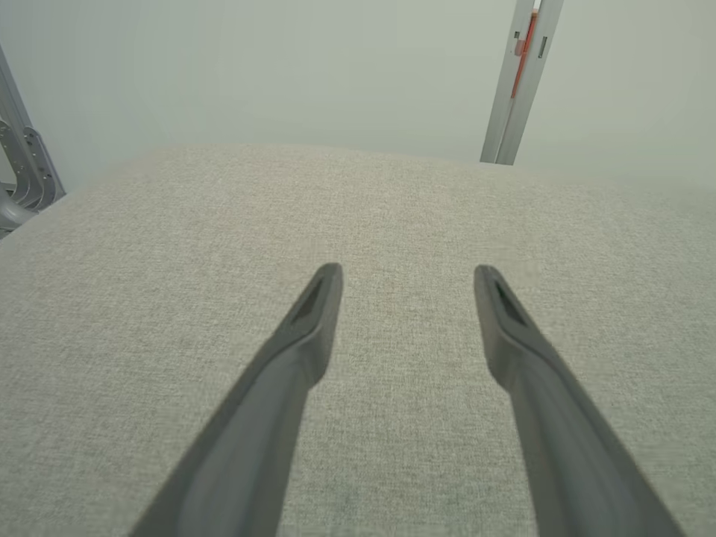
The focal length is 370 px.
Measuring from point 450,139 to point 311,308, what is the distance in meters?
0.729

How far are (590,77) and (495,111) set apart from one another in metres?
0.184

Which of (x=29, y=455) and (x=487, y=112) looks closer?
(x=29, y=455)

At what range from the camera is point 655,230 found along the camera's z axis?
31.8 cm

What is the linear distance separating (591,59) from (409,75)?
0.341 meters

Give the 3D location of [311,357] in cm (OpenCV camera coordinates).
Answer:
(-1.0, 2.0, 8.3)

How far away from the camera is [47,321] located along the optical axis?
0.230 meters

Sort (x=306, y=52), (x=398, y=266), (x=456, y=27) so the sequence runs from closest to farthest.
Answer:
(x=398, y=266) < (x=456, y=27) < (x=306, y=52)

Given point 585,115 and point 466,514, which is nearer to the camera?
point 466,514

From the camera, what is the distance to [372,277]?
258 mm

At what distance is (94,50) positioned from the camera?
2.345 ft

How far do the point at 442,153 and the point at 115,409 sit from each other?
2.327 feet

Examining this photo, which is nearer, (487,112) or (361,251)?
(361,251)

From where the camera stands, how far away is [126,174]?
399 mm

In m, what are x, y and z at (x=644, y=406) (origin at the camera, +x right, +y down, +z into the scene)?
(0.161, 0.078, 0.187)

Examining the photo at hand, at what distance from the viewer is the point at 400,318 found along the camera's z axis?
0.230 metres

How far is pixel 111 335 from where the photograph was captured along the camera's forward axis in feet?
0.725

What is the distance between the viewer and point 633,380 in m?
0.197

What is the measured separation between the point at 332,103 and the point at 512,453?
27.68 inches

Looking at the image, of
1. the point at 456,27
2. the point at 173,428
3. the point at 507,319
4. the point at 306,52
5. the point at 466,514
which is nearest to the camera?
the point at 507,319

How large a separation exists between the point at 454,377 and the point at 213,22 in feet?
2.473

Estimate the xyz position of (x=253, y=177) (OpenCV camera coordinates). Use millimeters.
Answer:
(-103, -92, 376)

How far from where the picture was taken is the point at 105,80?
750 mm
